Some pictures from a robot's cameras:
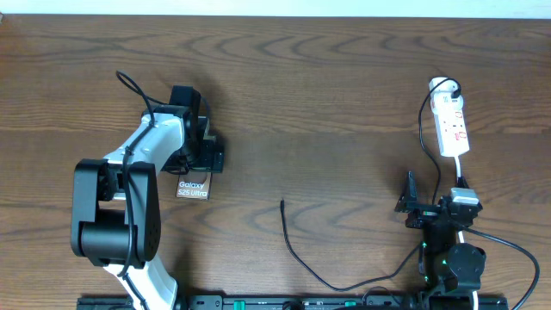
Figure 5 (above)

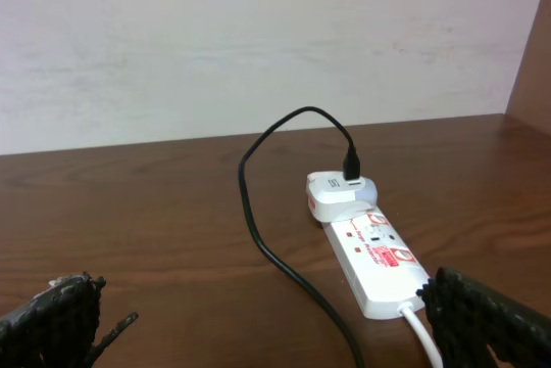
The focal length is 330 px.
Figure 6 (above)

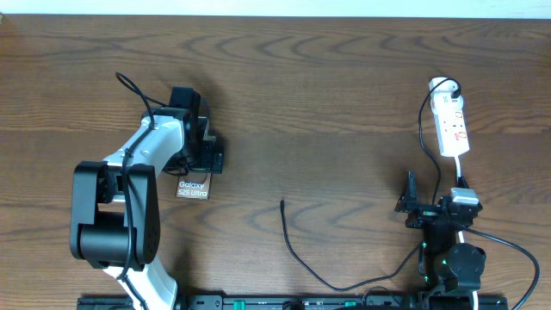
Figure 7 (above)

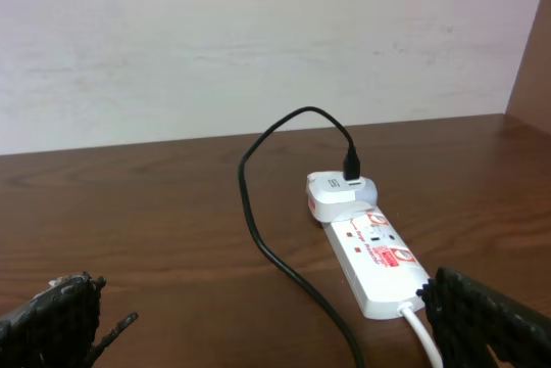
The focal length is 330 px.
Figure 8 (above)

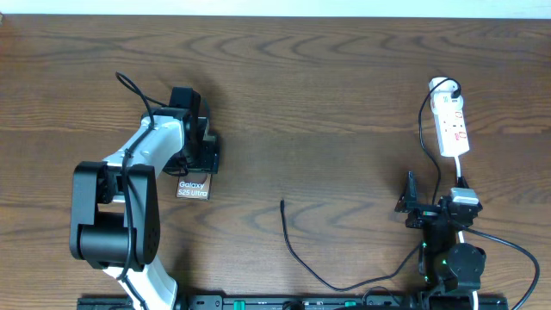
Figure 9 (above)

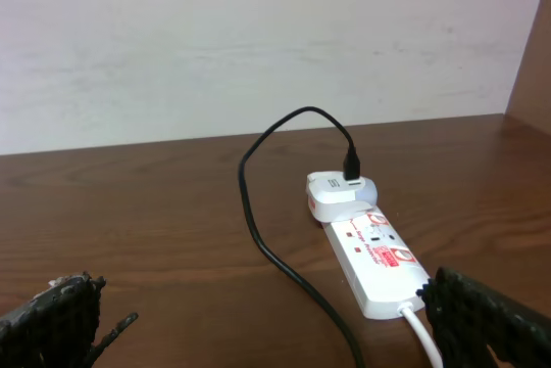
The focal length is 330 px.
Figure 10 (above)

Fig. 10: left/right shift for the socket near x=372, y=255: 10.8 cm to the right
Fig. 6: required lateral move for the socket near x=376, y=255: right
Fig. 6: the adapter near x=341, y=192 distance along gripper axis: 23.7 cm
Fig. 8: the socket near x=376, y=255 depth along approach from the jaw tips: 18.0 cm
